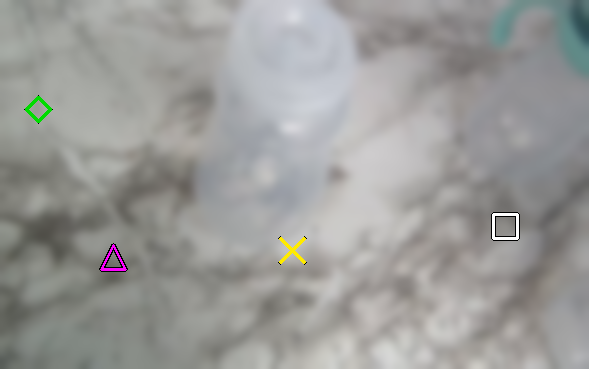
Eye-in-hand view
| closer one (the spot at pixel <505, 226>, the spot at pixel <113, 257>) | the spot at pixel <113, 257> |
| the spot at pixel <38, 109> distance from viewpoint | 254mm |
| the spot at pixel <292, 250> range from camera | 255mm |
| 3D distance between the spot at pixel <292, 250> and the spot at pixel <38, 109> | 179mm |
